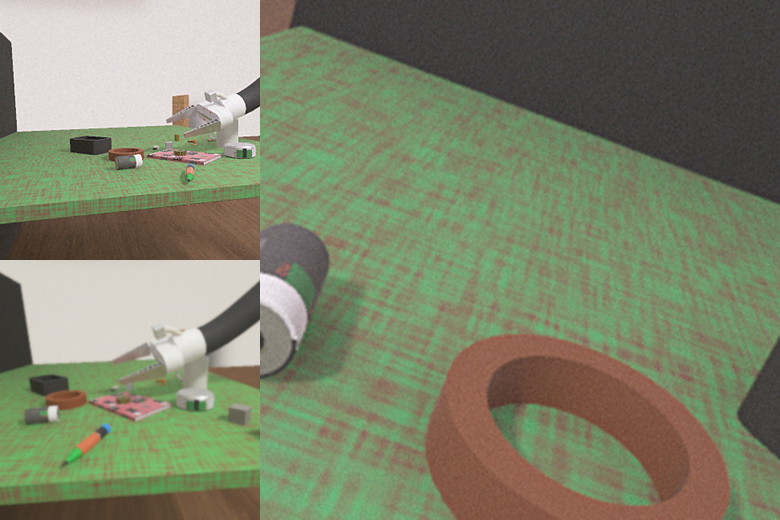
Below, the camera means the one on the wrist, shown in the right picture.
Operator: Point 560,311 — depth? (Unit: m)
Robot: 0.39
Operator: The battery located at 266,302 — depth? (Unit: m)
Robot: 0.25
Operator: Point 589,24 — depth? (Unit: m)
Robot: 0.72
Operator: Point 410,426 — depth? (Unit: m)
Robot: 0.27
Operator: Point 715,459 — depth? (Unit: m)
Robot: 0.28
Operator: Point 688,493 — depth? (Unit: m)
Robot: 0.25
